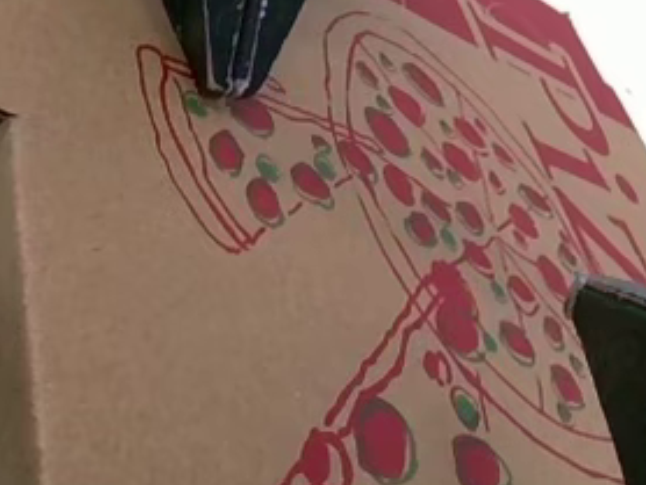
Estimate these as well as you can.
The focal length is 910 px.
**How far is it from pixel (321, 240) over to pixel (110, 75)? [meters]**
0.039

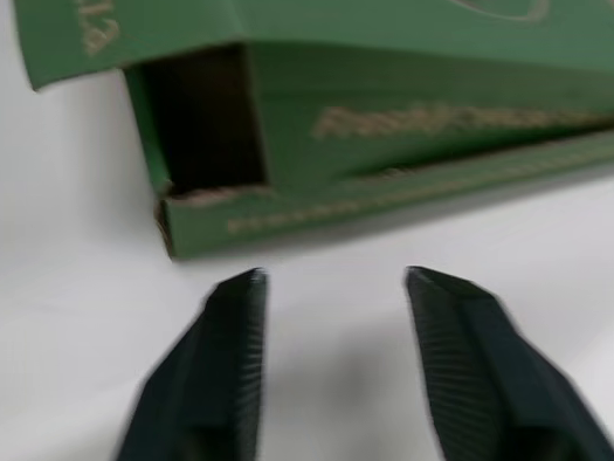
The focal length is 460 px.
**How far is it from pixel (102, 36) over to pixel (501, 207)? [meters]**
0.153

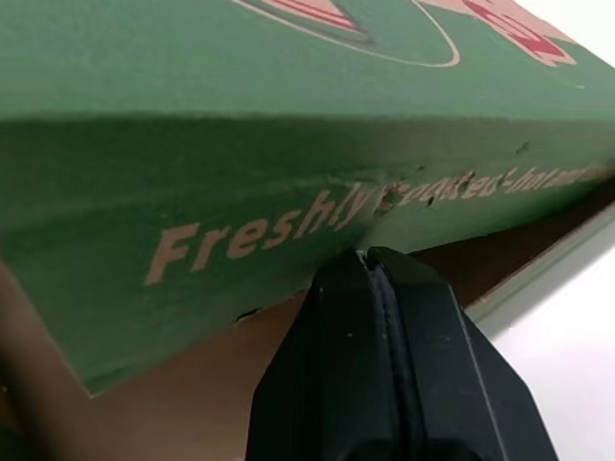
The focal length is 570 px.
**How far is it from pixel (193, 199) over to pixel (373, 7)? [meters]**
0.059

